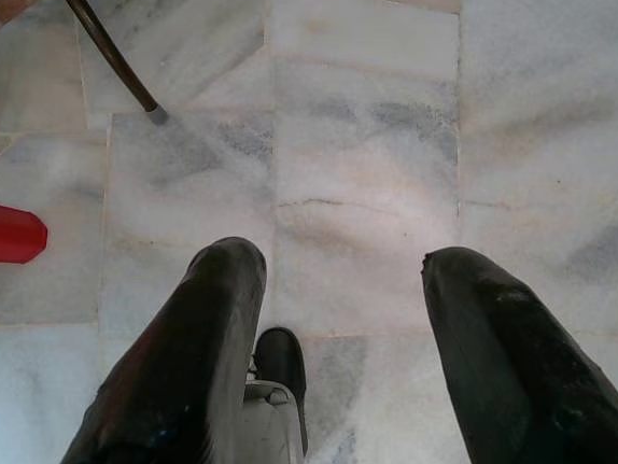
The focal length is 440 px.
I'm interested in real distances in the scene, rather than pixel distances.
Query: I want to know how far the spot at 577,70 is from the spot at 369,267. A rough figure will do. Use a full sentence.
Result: The 3D distance between the spot at 577,70 and the spot at 369,267 comes to 45cm.
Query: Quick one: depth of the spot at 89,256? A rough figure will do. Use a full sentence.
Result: From where the picture was taken, the spot at 89,256 is about 69cm away.
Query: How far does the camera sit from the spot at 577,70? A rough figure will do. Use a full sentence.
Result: The estimated depth of the spot at 577,70 from the camera is 67cm.
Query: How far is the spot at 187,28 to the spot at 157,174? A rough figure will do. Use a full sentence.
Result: From the spot at 187,28 to the spot at 157,174 it is 25cm.
